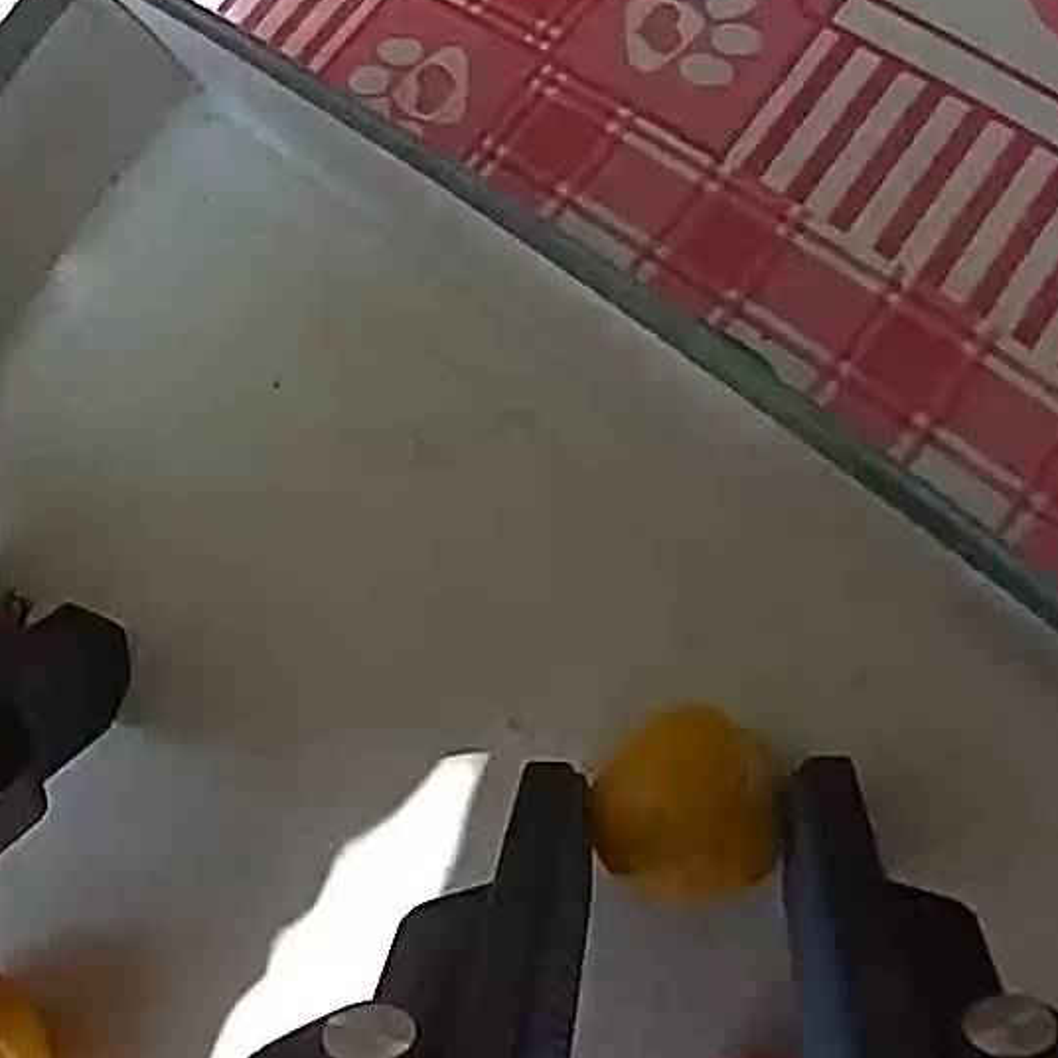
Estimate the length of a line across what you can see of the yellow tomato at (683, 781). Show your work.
Real size ≈ 2.0 cm
Edges: (680, 902), (686, 703)
Size in the image = √((686 − 680)² + (902 − 703)²) = 199 px
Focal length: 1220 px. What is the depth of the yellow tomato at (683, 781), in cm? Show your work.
Depth = focal length × real size / size in the image = 1220 × 2.0 / 199 = 12.3 cm
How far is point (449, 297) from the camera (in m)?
0.146
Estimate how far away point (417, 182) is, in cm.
11.9
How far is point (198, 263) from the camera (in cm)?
15.4
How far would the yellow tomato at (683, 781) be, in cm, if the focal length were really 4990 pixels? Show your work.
Depth = focal length × real size / size in the image = 4990 × 2.0 / 199 = 50.2 cm
